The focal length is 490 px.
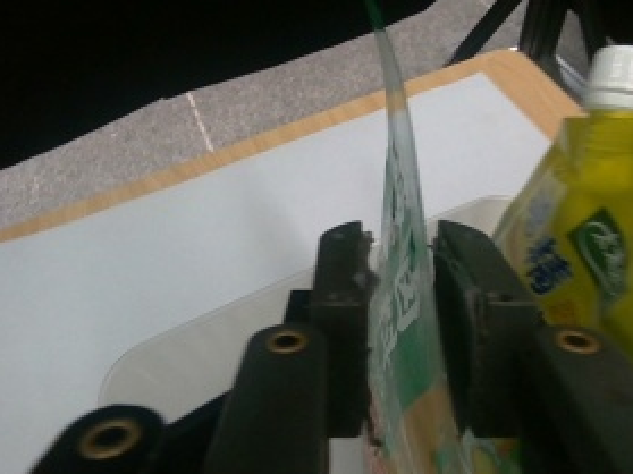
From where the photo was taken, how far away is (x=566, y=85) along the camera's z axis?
132.1cm

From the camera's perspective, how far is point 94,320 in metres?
0.36

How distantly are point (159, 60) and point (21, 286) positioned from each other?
910 mm

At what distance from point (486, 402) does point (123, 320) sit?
327 mm

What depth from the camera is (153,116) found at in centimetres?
147.1

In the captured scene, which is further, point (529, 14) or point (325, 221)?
point (529, 14)

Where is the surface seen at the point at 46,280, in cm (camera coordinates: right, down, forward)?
(-20.1, 3.2, 38.6)

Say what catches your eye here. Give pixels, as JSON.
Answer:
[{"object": "yellow capped spout pouch", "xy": [627, 259]}]

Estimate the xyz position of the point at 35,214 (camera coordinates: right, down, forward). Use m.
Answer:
(-0.725, -0.059, 1.336)

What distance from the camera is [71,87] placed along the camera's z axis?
1.13 meters

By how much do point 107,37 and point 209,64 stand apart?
0.23 metres

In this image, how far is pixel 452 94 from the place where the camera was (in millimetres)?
440

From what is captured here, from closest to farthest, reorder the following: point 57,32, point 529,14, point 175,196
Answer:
point 175,196, point 57,32, point 529,14

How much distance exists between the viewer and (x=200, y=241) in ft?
1.27

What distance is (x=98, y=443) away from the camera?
2.28 inches

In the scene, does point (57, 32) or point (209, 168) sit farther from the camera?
point (57, 32)

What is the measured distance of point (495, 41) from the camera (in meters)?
1.44

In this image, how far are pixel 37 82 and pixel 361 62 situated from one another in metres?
0.85
